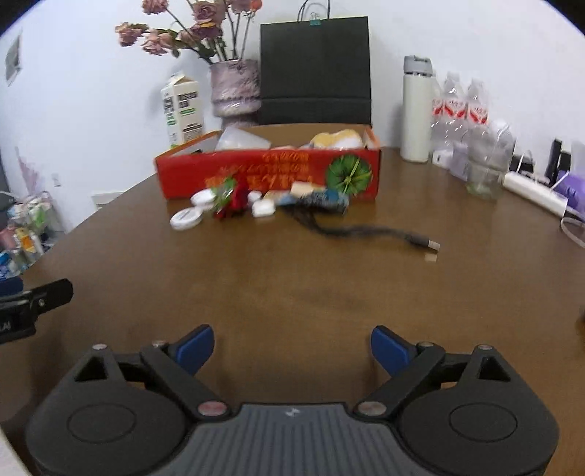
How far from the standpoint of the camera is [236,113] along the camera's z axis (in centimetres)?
56.9

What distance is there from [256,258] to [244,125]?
49.4 centimetres

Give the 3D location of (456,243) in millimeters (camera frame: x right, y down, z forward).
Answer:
(175, -21, 256)

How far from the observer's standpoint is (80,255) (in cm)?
28.5

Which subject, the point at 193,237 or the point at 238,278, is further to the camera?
the point at 193,237

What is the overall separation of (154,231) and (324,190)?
221 mm

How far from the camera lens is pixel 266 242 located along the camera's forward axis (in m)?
0.272

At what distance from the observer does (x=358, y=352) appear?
0.163 m

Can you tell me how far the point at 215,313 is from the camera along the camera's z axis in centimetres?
19.8

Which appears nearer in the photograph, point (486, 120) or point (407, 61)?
point (407, 61)

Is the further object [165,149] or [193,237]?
[165,149]

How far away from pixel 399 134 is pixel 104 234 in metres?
0.681

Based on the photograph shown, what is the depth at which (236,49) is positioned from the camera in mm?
476

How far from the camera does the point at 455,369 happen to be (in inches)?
2.99

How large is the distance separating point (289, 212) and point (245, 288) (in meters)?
0.133

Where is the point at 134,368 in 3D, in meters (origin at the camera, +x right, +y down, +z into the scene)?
(-0.053, 0.035, 0.074)

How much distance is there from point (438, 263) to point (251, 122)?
572 millimetres

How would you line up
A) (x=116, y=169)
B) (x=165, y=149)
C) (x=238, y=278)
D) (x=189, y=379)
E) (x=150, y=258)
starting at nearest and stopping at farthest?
(x=189, y=379)
(x=238, y=278)
(x=150, y=258)
(x=165, y=149)
(x=116, y=169)

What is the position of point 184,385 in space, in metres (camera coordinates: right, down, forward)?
(-0.030, 0.033, 0.064)

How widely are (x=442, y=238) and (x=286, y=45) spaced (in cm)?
52.7

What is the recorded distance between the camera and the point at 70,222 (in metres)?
1.220

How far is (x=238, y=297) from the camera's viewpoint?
210 mm

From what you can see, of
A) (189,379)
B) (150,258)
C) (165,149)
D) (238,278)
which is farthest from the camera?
(165,149)
